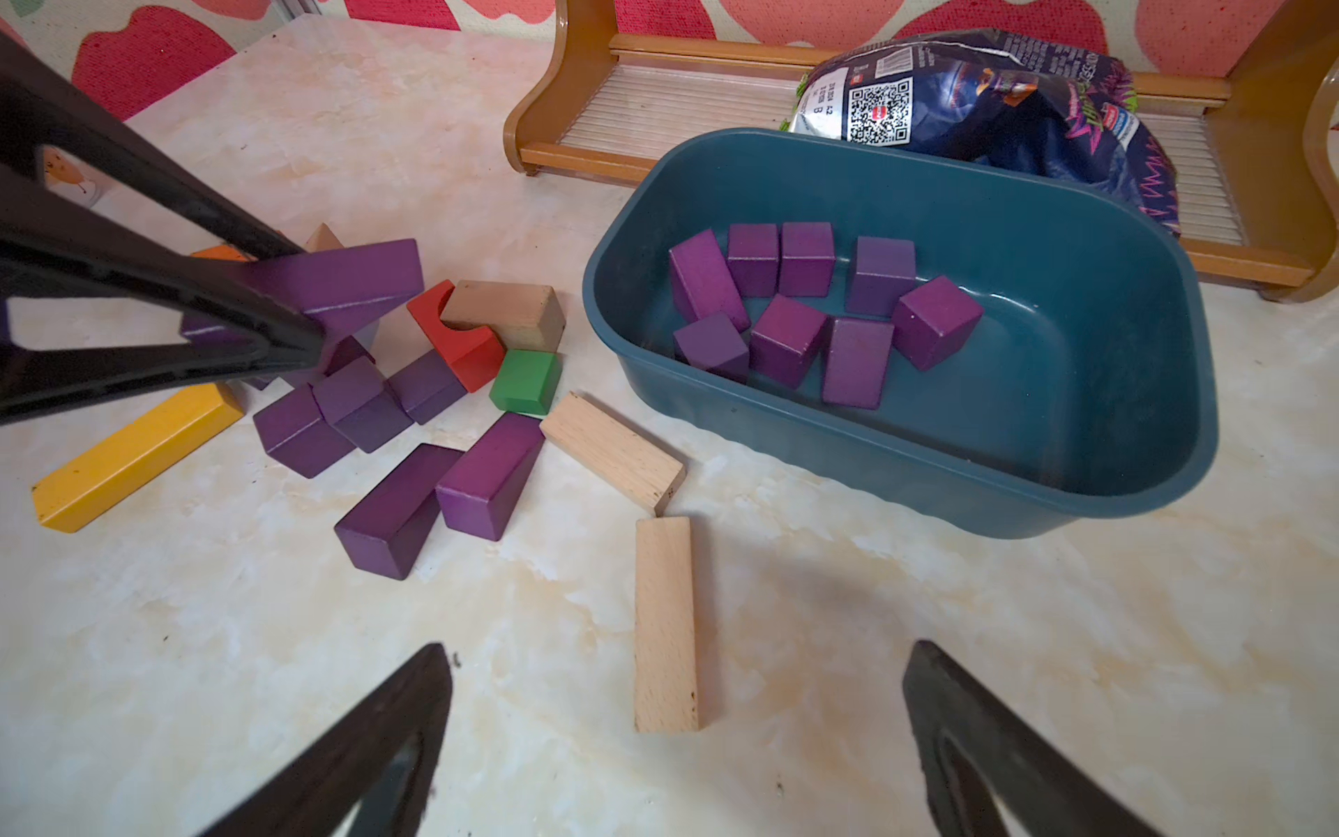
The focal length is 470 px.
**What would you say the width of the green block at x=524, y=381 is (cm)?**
3.3 cm

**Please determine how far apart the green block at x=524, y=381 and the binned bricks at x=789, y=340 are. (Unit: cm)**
14.3 cm

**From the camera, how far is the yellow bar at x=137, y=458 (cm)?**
25.0 cm

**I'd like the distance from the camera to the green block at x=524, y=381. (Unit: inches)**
10.1 in

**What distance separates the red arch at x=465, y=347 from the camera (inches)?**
10.1 in

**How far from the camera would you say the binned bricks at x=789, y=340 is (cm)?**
23.3 cm

